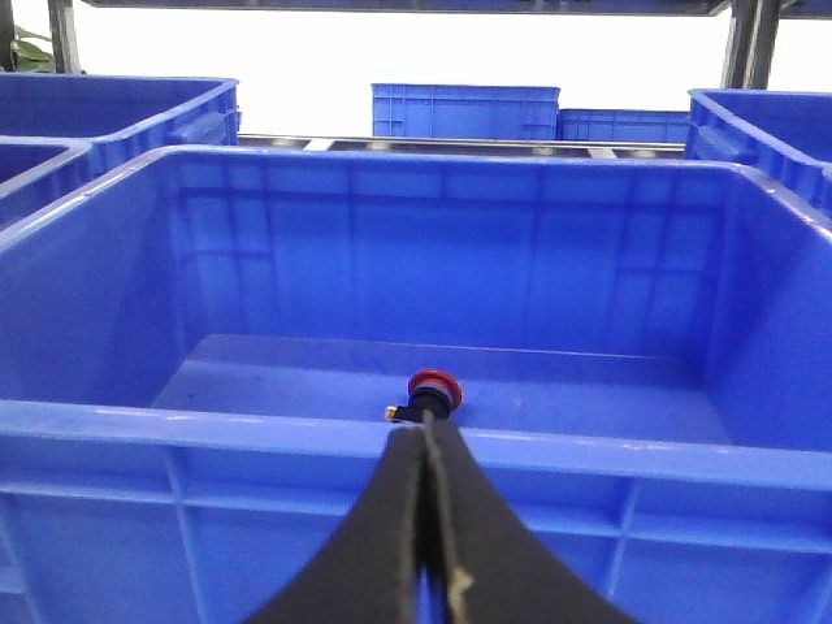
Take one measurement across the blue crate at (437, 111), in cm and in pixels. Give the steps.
Actual span ≈ 42.1 cm
Edge pixels: (373, 109), (556, 113)
Span in pixels = √((556 - 373)² + (113 - 109)²) = 183 px
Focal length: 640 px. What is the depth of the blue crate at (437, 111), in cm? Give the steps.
Distance from the camera = focal length × actual span / span in pixels = 640 × 42.1 / 183 = 147.2 cm
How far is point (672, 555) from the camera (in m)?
0.202
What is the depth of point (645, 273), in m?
0.488
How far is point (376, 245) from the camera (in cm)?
49.5
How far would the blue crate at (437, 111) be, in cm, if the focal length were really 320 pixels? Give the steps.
Distance from the camera = focal length × actual span / span in pixels = 320 × 42.1 / 183 = 73.6 cm
